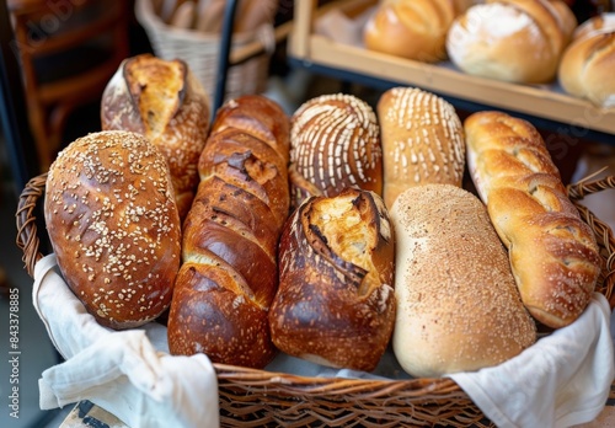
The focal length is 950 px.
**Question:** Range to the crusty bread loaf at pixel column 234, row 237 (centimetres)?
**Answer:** 101.1cm

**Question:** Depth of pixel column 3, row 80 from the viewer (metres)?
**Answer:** 1.137m

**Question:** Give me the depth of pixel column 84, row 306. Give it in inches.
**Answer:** 39.2in

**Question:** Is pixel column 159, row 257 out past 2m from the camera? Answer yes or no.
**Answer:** no

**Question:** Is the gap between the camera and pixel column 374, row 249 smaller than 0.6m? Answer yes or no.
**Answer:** no

